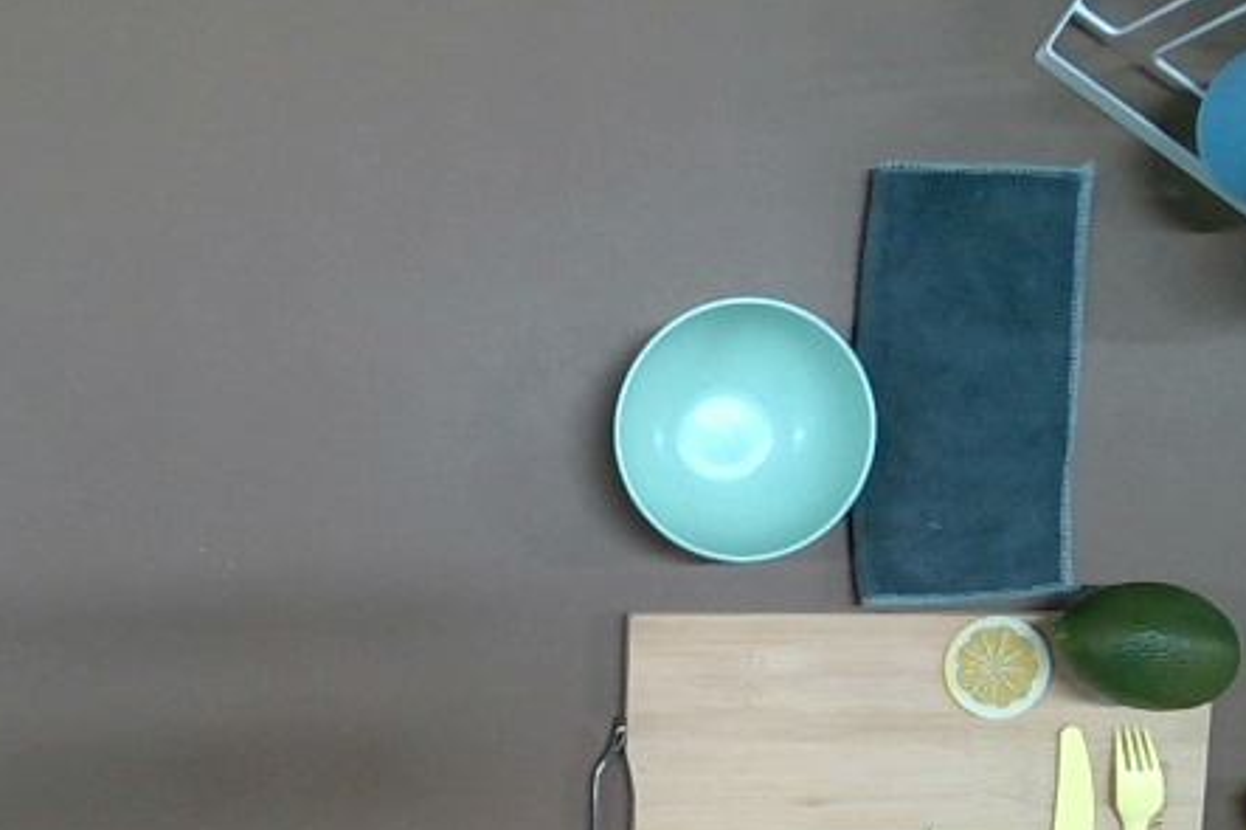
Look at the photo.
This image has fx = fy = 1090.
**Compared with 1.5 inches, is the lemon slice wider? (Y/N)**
Y

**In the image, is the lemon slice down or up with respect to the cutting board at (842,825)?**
up

